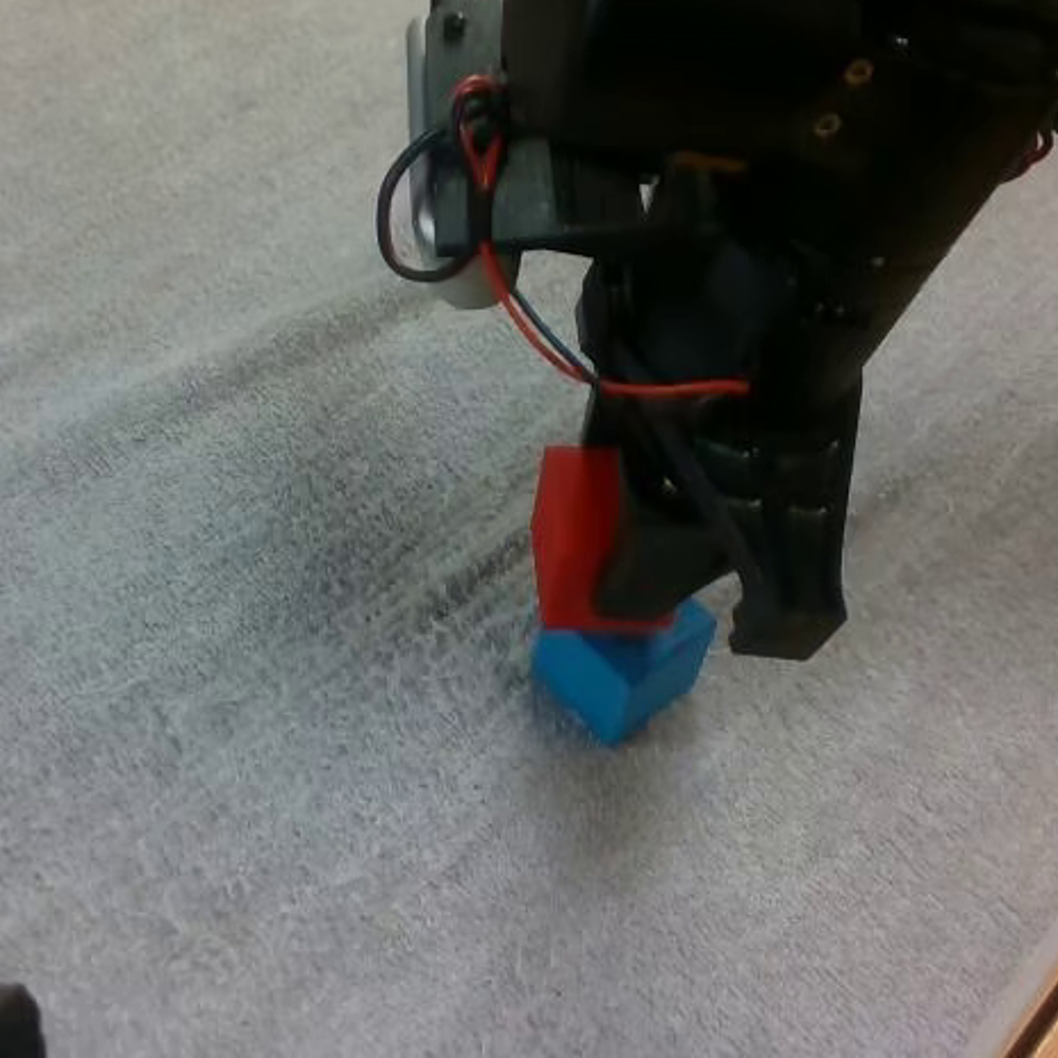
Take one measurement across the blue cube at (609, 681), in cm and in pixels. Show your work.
Real span: about 5.2 cm
Endpoints: (552, 693), (701, 662)
Span in pixels = sqrt((701 - 552)^2 + (693 - 662)^2) = 152 px
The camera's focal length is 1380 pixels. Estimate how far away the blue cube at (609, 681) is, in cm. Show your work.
Depth = focal length * real span / span in pixels = 1380 * 5.2 / 152 = 47.2 cm
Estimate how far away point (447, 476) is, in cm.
53.9
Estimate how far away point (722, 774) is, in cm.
47.0
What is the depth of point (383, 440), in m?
0.548
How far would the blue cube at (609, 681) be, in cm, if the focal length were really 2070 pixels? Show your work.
Depth = focal length * real span / span in pixels = 2070 * 5.2 / 152 = 70.8 cm
